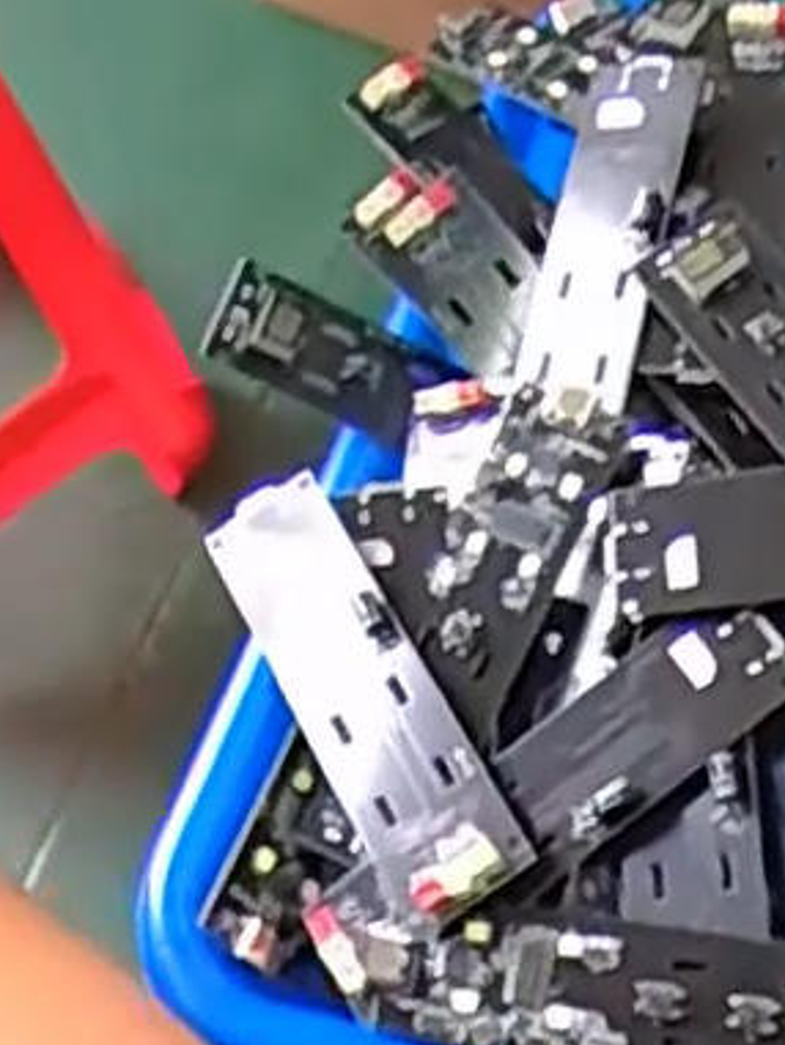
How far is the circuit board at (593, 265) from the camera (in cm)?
32.8
